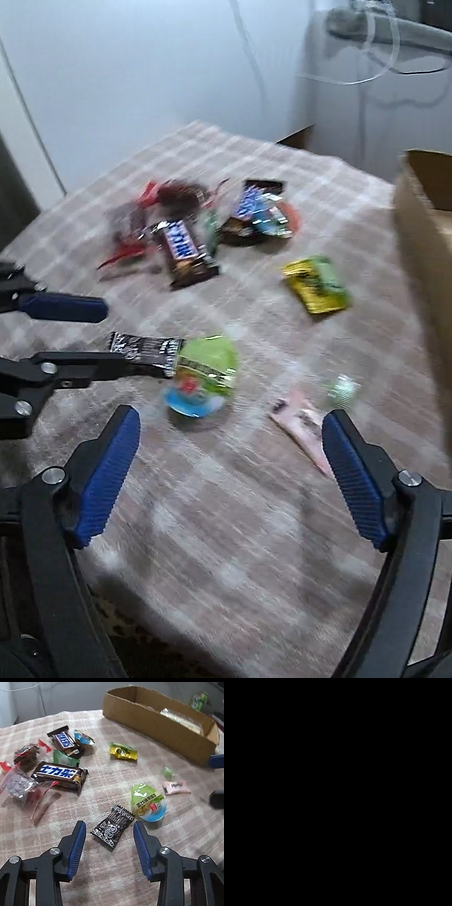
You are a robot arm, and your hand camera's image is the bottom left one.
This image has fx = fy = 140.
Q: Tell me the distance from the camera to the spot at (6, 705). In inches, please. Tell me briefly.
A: It's 14.8 inches away.
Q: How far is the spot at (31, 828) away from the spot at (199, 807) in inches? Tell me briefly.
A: 9.1 inches
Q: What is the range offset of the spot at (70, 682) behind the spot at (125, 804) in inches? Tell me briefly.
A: Close to 12.6 inches.
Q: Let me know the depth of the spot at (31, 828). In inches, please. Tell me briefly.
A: I'd estimate 5.5 inches.
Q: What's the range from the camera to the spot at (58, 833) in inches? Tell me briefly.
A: Around 5.6 inches.
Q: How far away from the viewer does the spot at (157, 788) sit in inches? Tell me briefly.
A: 7.6 inches or so.
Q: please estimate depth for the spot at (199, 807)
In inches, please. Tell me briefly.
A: I'd say 7.2 inches.
